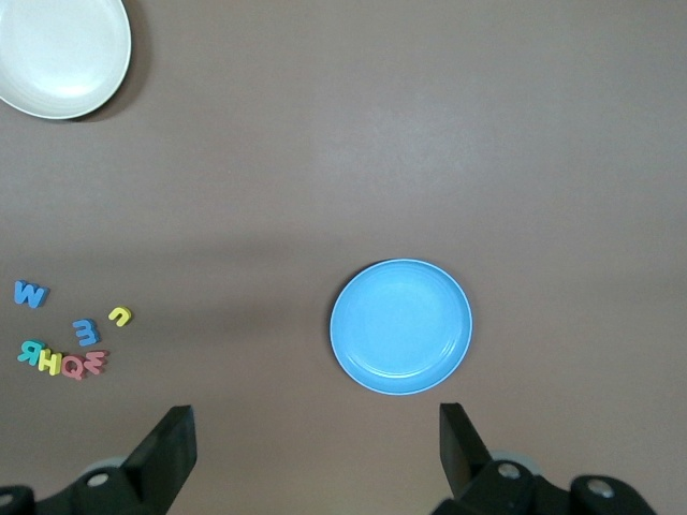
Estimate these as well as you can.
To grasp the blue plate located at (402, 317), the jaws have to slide right.
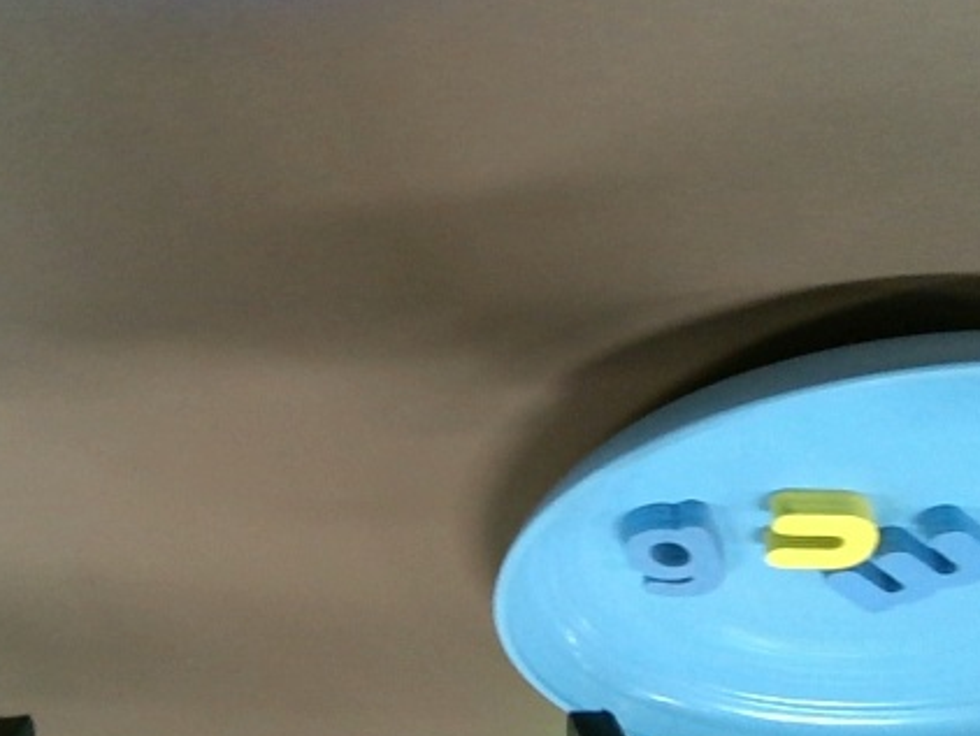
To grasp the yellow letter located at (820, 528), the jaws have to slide right.
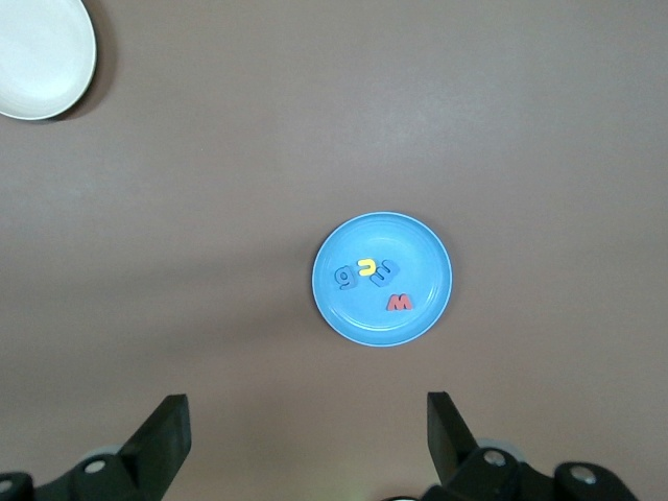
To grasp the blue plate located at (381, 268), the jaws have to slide right.
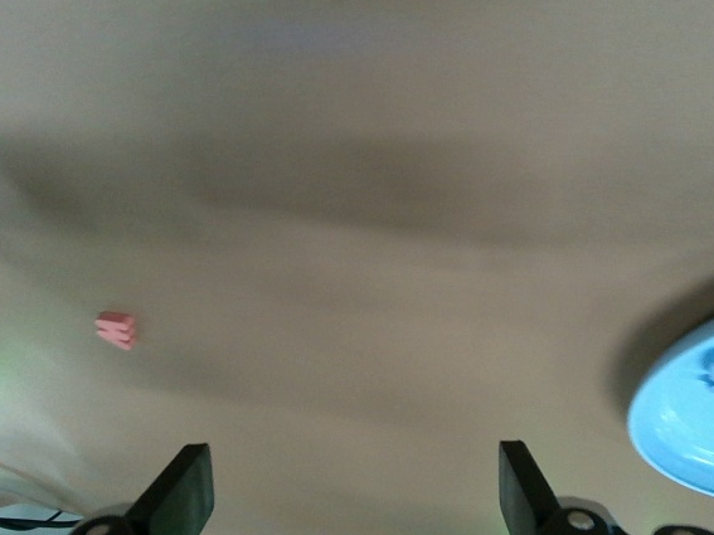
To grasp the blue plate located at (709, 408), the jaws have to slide right.
